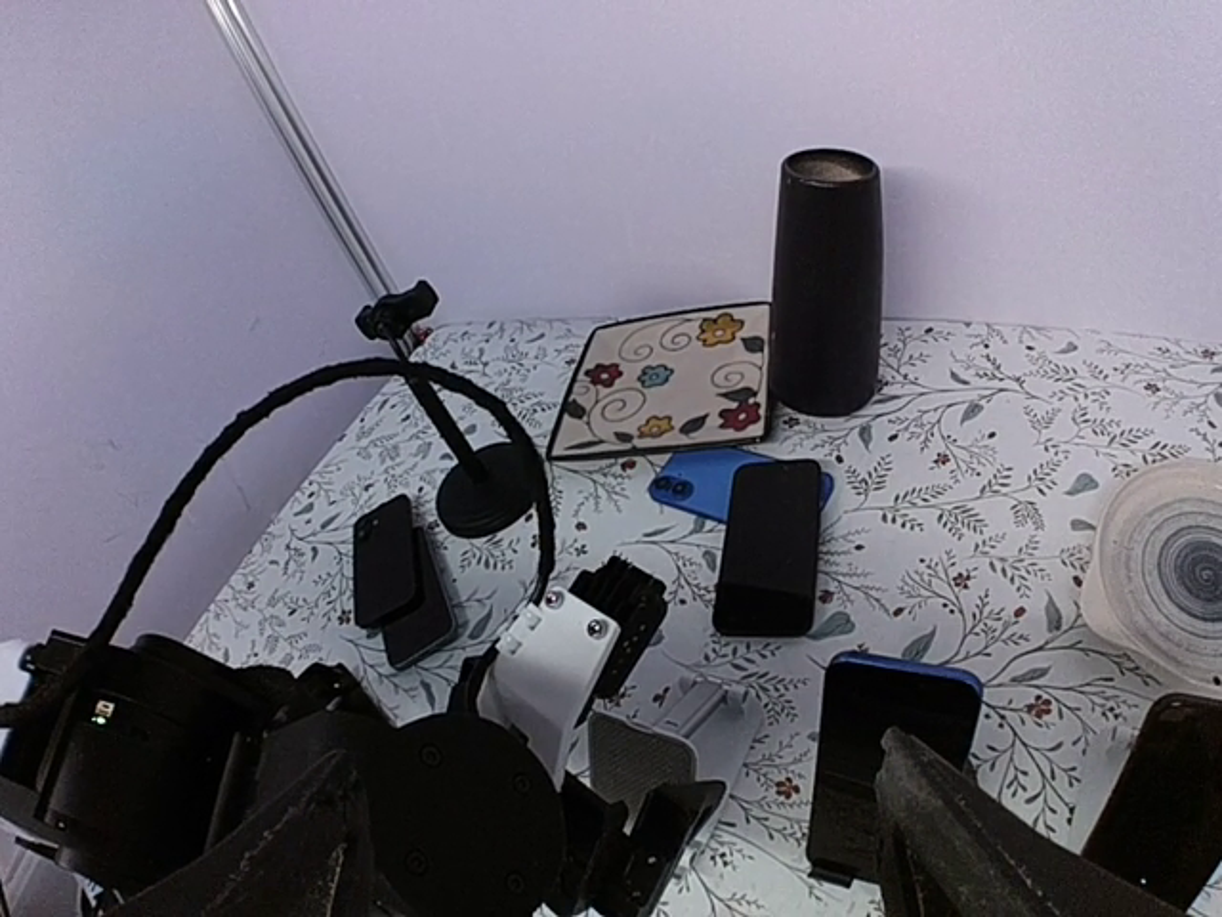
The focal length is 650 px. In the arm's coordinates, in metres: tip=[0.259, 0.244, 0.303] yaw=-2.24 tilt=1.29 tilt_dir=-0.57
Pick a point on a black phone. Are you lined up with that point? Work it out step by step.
Black phone: at (772, 545)
Where the gripper would land, going straight down: below the picture
Error right in the picture: about 0.023 m
Error up in the picture: about 0.261 m
Picture right, in the arm's axes = (cos(yaw), sin(yaw)) = (cos(-2.24), sin(-2.24)) = (-0.620, -0.784)
Picture up, in the arm's axes = (-sin(yaw), cos(yaw)) = (0.784, -0.620)
Move = error right * picture right + error up * picture up = 0.023 * (-0.620, -0.784) + 0.261 * (0.784, -0.620) = (0.190, -0.180) m
Target = tip + move = (0.259, 0.244) + (0.190, -0.180) = (0.449, 0.064) m
Distance to move = sqrt(0.190^2 + (-0.180)^2) = 0.262 m
Lined up (within 0.02 m)? 0.262 >= 0.02, so no
